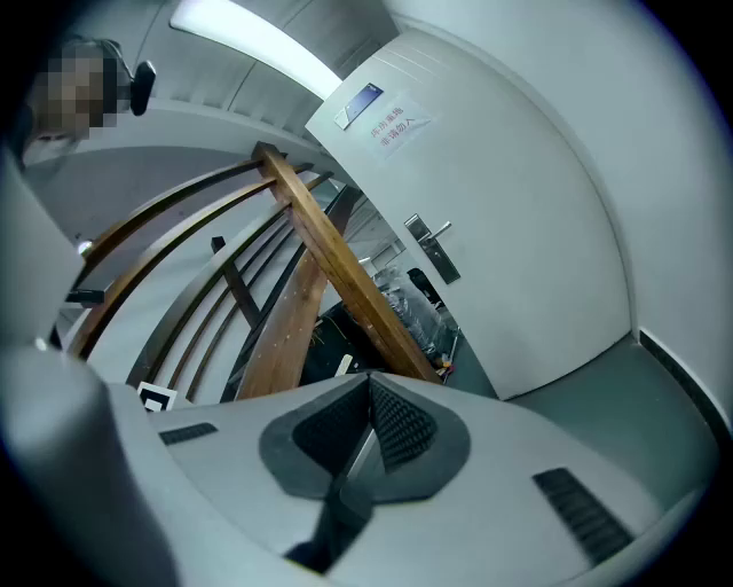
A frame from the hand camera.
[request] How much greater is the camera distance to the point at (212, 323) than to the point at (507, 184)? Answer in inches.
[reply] Roughly 35.8 inches
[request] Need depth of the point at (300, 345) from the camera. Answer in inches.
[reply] Roughly 26.3 inches
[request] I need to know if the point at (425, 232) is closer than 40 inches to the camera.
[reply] Yes
